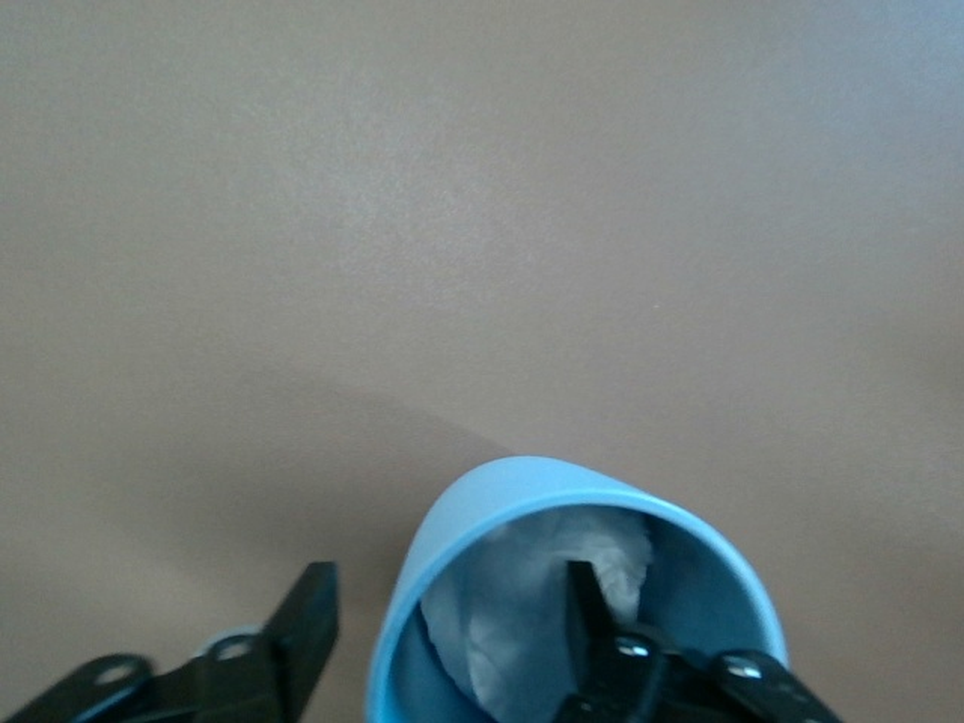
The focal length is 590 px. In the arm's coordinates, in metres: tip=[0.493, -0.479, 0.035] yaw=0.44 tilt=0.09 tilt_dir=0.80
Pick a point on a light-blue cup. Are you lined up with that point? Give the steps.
Light-blue cup: at (704, 594)
Where the gripper would land: (449, 566)
Error right in the image ≈ 0.073 m
Error up in the image ≈ -0.005 m
Image right, in the arm's axes = (cos(yaw), sin(yaw)) = (cos(0.44), sin(0.44)) = (0.905, 0.426)
Image up, in the arm's axes = (-sin(yaw), cos(yaw)) = (-0.426, 0.905)
Move = error right × image right + error up × image up = 0.073 × (0.905, 0.426) + (-0.005) × (-0.426, 0.905) = (0.068, 0.027) m
Goal = tip + move = (0.493, -0.479) + (0.068, 0.027) = (0.561, -0.452) m
Distance to move = √(0.068² + 0.027²) = 0.073 m
Lined up (within 0.02 m)? 0.073 ≥ 0.02, so no
